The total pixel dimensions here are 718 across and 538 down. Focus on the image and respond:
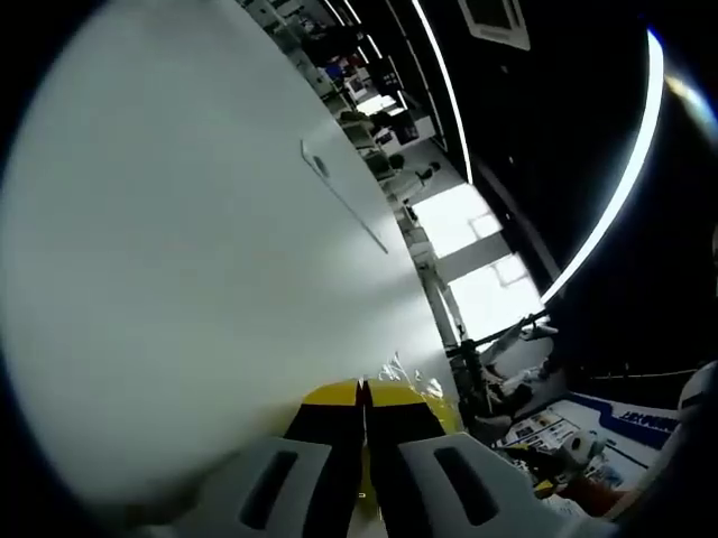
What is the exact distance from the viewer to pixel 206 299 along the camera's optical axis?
84 mm

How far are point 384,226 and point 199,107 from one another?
1.815 feet

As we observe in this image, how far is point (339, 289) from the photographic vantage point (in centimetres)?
21.2

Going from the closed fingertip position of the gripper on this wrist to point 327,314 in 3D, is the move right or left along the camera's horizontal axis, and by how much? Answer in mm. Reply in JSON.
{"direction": "left", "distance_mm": 25}

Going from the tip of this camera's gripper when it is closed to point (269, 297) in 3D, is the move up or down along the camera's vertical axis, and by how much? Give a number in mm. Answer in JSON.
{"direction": "up", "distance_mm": 35}

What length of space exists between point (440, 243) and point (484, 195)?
5.723 ft

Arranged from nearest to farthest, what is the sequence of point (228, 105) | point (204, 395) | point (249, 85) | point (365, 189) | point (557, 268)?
point (204, 395)
point (228, 105)
point (249, 85)
point (365, 189)
point (557, 268)

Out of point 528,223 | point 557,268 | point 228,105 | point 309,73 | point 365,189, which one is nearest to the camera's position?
point 228,105

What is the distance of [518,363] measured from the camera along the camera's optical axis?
3563mm

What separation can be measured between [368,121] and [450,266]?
3654 millimetres

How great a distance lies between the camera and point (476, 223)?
502.9cm

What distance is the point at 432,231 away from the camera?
17.534 feet

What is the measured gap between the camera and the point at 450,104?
4188mm

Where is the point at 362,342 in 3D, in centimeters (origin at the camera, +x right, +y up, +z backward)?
(-0.1, -6.7, -20.8)

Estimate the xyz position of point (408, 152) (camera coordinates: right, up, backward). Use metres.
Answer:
(1.316, 3.409, -6.317)

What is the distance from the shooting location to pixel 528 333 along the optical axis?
59.02 inches

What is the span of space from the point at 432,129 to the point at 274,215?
7315 millimetres

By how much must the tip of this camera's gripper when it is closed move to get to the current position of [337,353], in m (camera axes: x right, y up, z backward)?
(-0.017, -0.010, -0.037)

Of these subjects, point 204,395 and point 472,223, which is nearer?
point 204,395

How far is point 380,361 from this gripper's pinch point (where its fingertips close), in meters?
0.113

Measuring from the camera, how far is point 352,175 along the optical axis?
531mm

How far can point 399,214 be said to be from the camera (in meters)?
4.788

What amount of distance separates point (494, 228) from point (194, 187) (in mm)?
5716

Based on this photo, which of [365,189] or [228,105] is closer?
[228,105]

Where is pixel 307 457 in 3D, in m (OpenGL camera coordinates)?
(-0.015, -0.050, -0.046)

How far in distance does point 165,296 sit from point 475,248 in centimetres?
544.5

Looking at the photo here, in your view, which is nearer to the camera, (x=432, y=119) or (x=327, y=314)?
(x=327, y=314)
